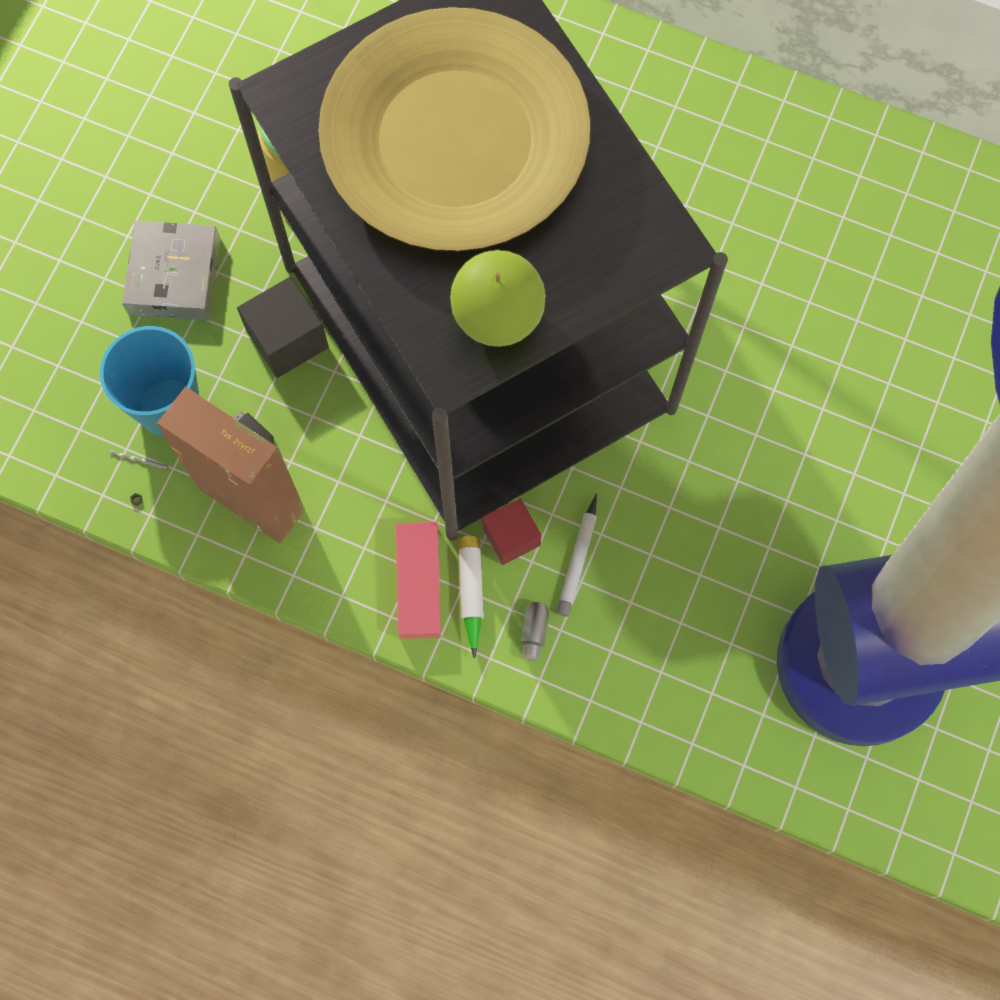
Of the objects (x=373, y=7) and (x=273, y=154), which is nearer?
(x=273, y=154)

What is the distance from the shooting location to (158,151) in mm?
1473

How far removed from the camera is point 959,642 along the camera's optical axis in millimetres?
1062

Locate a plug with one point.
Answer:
[534, 630]

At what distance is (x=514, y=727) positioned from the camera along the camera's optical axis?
1.965 metres

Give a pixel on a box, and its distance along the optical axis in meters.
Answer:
[171,270], 1.410 meters

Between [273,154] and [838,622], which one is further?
[273,154]

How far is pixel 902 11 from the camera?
1358mm

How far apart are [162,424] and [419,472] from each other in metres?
0.258

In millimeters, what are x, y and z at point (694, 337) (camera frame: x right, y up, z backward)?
(153, 128, -1224)

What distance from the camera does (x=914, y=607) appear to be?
3.393 feet

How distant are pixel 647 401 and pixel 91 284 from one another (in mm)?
522

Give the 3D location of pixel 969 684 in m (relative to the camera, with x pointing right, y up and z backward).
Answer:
(0.346, -0.136, -1.149)

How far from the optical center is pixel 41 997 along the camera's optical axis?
1.874 metres

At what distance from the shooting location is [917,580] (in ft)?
3.300

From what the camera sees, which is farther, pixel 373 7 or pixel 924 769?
pixel 373 7

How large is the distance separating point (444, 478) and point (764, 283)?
42.1 cm

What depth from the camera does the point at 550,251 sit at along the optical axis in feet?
3.601

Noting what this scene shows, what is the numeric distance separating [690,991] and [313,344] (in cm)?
96.4
